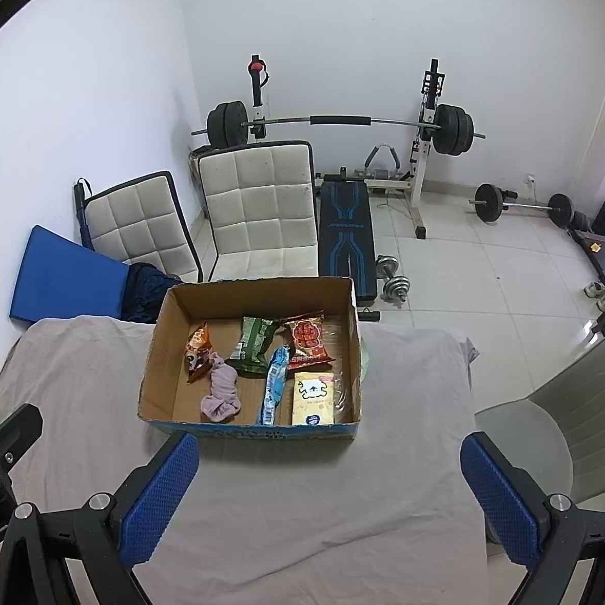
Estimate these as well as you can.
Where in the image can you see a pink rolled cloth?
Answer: column 221, row 392
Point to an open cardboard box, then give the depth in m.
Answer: column 161, row 353, 0.487 meters
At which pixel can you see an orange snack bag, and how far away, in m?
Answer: column 198, row 350, 0.519 meters
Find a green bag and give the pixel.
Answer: column 254, row 345
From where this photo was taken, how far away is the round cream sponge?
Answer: not in the image
